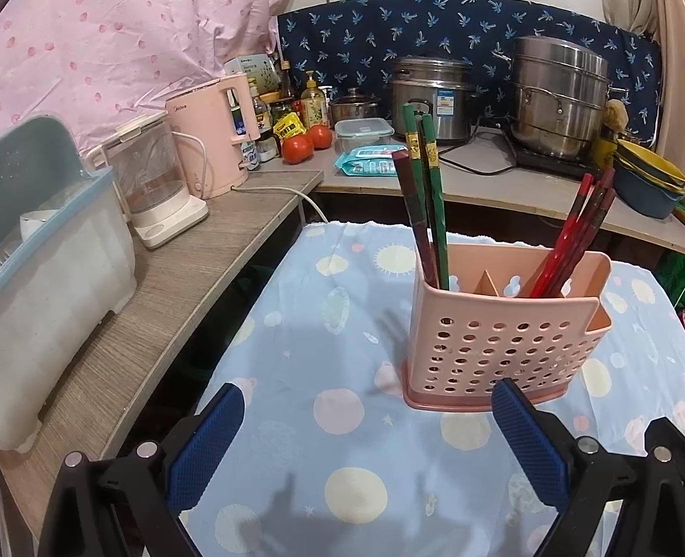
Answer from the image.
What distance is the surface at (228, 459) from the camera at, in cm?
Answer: About 24.3 cm.
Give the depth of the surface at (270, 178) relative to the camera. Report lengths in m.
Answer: About 0.643 m.
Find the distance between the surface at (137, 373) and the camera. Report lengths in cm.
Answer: About 27.6 cm.
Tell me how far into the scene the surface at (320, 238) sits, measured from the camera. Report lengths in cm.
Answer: About 50.0 cm.
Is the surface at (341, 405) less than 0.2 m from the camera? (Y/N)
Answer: N.
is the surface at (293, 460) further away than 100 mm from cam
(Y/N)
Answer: Y.
